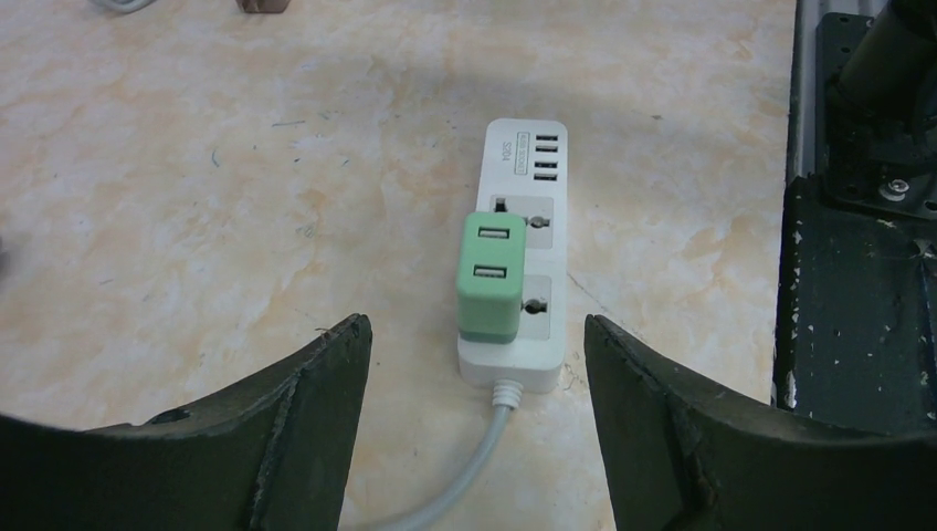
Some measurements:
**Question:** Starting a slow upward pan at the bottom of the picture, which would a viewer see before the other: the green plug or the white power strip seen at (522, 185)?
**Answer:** The green plug

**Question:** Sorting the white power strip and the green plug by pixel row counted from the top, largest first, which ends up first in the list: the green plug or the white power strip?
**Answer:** The green plug

